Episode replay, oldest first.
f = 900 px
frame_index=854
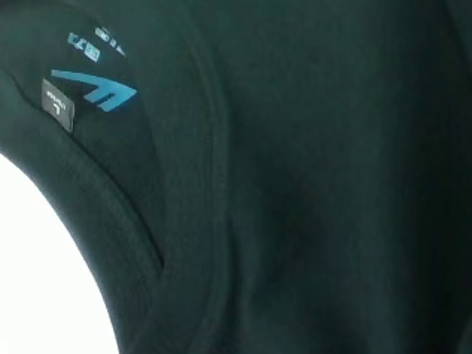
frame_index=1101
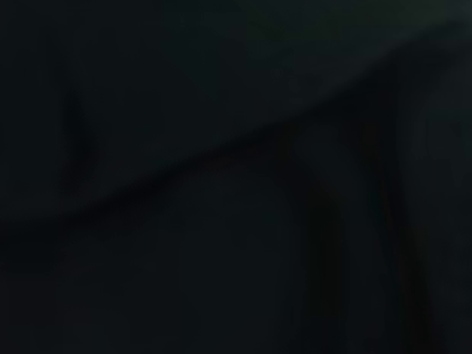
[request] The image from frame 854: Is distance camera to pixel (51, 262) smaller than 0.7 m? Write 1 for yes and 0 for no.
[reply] 1
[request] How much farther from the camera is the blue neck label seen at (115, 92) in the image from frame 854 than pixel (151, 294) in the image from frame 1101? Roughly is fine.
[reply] 0.04 m
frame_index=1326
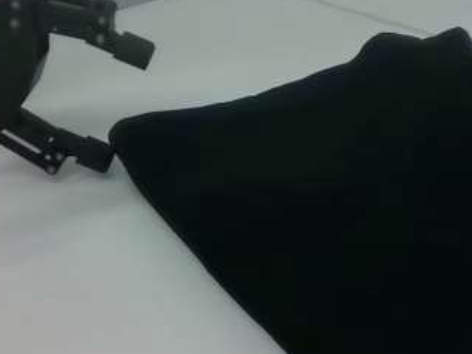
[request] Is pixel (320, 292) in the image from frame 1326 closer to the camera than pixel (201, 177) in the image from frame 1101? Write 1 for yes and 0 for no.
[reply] 0
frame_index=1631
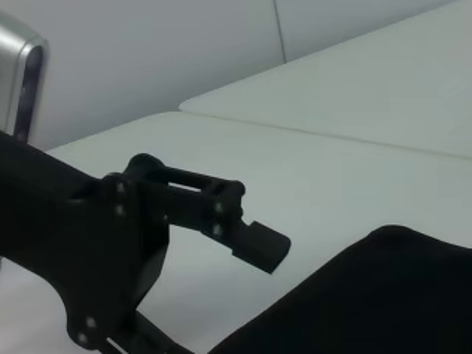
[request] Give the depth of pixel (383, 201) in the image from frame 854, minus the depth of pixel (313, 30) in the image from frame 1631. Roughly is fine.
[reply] -0.84 m
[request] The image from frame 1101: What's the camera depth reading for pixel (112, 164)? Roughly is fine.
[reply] ~0.28 m
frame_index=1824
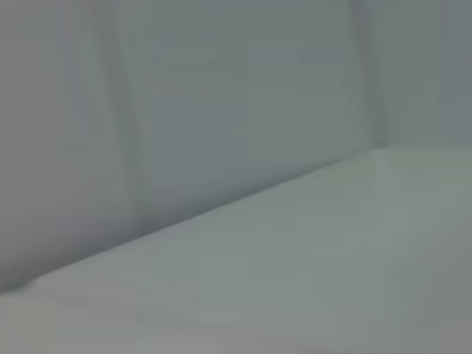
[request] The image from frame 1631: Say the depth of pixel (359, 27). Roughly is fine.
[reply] ~1.13 m
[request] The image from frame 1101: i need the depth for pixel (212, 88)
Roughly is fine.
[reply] ~0.29 m
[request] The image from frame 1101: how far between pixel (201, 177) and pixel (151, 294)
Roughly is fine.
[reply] ~0.04 m
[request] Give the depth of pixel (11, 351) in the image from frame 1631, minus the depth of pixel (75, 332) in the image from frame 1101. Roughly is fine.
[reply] 0.22 m
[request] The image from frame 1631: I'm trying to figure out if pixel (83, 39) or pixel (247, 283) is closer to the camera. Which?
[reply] pixel (247, 283)
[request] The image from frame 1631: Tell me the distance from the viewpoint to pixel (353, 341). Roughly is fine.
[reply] ~0.43 m
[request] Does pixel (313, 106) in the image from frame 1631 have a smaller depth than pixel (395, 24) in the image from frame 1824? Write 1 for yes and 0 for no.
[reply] 1
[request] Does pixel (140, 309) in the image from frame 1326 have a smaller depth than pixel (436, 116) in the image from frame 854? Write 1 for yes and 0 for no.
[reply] 0
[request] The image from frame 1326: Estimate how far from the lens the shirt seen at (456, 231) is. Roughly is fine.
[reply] ~0.40 m
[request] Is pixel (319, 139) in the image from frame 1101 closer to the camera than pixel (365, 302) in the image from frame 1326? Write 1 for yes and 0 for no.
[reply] 1
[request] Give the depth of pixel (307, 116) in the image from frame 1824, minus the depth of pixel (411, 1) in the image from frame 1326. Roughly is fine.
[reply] 0.43 m
